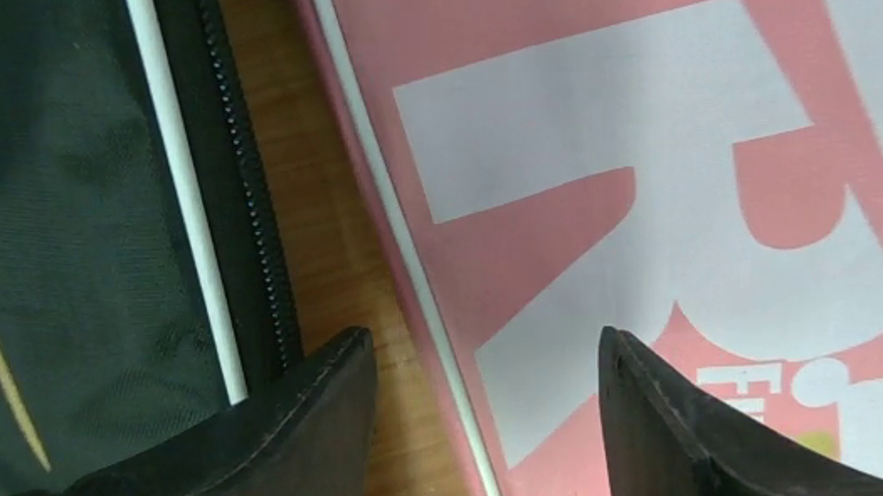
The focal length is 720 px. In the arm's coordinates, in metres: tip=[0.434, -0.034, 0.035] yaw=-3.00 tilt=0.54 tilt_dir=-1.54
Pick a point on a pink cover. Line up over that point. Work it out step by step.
Pink cover: pixel (774, 105)
Spot straight below the gripper: (457, 330)
Gap right in the image ~ 0.062 m
Gap up in the image ~ 0.048 m
Image right, in the arm's axes = (cos(yaw), sin(yaw)) = (cos(-3.00), sin(-3.00)) = (-0.990, -0.141)
Image up, in the arm's axes = (-sin(yaw), cos(yaw)) = (0.141, -0.990)
Move = gap right * image right + gap up * image up = 0.062 * (-0.990, -0.141) + 0.048 * (0.141, -0.990) = (-0.055, -0.056) m
New position = tip + move = (0.434, -0.034) + (-0.055, -0.056) = (0.379, -0.090) m
Length of the move = sqrt((-0.055)**2 + (-0.056)**2) = 0.078 m
Already lined up (within 0.02 m)? 0.078 >= 0.02, so no
